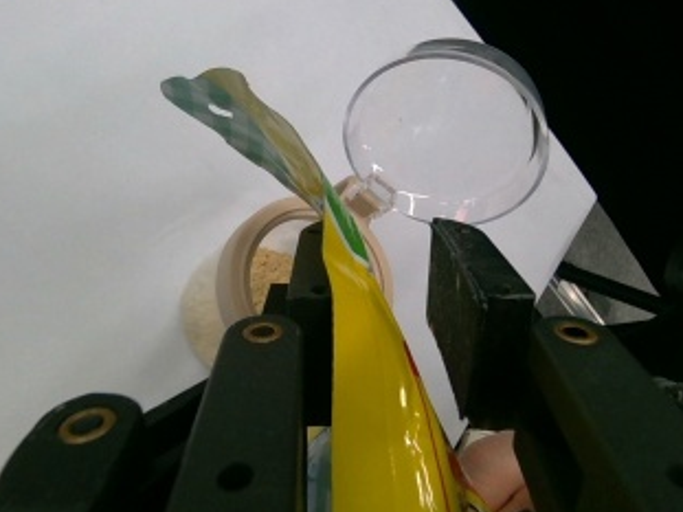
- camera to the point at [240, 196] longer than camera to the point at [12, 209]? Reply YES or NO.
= YES
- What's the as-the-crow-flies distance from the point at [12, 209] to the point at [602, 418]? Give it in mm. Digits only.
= 269
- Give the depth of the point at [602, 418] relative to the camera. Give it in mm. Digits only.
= 58
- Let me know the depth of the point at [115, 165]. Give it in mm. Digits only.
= 266
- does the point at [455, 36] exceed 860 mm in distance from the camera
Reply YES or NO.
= NO
